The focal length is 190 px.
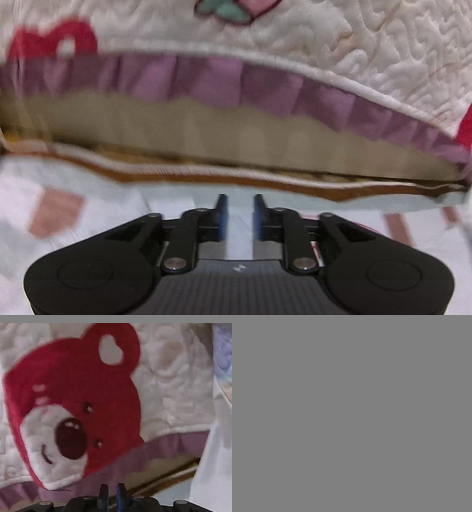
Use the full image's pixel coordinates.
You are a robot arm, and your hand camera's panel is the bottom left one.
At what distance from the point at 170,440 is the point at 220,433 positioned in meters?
0.076

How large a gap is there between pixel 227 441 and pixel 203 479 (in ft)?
0.222

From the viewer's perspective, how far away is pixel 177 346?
21.9 centimetres

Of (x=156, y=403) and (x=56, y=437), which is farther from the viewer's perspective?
(x=156, y=403)

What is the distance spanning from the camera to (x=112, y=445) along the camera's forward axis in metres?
0.235

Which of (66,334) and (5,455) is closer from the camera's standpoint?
(66,334)

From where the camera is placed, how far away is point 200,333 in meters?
0.211

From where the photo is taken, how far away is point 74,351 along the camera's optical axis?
19.3 cm

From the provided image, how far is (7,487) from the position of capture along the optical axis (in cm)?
25.5

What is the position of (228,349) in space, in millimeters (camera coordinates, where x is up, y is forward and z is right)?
(78, 180, 121)

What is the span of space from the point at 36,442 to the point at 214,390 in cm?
22.6

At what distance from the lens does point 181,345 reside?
0.719ft

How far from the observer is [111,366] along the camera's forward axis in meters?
0.215

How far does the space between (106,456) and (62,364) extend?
4.61 inches

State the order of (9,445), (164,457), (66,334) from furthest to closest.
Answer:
1. (164,457)
2. (9,445)
3. (66,334)

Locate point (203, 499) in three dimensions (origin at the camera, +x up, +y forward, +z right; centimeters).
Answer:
(-11.6, 25.0, 12.9)

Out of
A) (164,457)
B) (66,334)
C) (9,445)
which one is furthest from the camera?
(164,457)

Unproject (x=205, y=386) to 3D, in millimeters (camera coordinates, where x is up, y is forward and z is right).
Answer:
(43, 239, 117)

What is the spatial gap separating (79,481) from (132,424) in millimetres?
95

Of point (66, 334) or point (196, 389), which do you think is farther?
point (196, 389)

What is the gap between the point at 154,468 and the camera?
287 millimetres

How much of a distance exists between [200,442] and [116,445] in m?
0.132

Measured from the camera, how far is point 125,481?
0.854 ft
